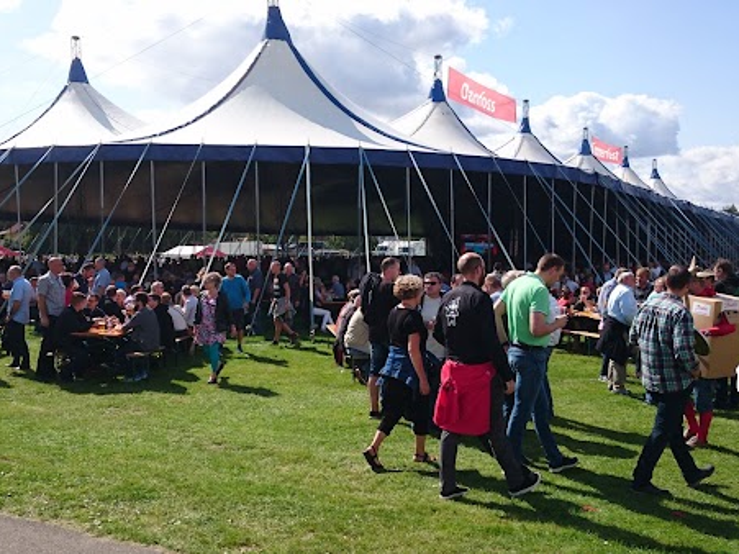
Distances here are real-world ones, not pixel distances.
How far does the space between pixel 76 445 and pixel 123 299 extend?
5.67 m

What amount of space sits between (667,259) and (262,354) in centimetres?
1681

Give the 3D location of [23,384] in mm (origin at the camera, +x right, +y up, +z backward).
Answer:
(-4172, -1295, -9029)

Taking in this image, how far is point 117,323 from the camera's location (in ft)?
33.6

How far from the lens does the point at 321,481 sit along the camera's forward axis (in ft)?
17.6

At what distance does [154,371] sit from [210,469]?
4.91 meters

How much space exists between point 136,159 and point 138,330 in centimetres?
703

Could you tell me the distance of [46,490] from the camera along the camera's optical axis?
4985 mm

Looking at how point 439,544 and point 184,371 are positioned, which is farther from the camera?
point 184,371

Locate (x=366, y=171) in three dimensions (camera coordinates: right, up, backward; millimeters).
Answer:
(-82, 2536, -18226)

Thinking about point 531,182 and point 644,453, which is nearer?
point 644,453

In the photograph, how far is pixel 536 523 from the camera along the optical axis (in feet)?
15.4

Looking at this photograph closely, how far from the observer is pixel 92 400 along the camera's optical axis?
322 inches

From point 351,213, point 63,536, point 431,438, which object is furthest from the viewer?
point 351,213

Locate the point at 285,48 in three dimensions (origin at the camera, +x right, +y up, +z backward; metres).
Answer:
(-2.12, 5.79, -19.17)

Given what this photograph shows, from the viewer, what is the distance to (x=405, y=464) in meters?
5.87

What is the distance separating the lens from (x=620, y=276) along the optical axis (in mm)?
8607

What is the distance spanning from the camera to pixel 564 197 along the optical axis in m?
21.9

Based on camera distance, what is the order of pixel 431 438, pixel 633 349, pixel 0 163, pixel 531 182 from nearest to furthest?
pixel 431 438
pixel 633 349
pixel 0 163
pixel 531 182

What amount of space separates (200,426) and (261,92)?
12.7m

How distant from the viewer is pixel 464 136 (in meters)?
23.3

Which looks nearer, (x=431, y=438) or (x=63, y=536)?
(x=63, y=536)

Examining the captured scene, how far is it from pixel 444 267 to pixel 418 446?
15.3 metres
